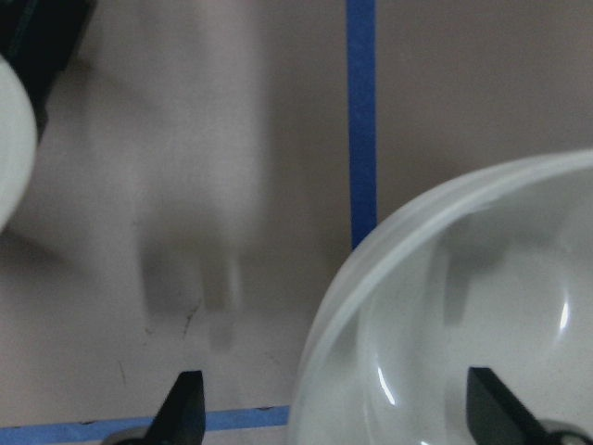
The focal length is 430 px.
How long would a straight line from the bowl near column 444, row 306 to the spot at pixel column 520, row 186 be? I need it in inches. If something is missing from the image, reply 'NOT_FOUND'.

Roughly 2.1 inches.

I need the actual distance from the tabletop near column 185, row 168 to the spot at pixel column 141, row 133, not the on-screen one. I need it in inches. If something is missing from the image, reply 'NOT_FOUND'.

Straight line: 0.7 inches.

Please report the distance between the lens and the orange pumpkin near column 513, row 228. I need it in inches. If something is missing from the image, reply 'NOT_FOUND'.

NOT_FOUND

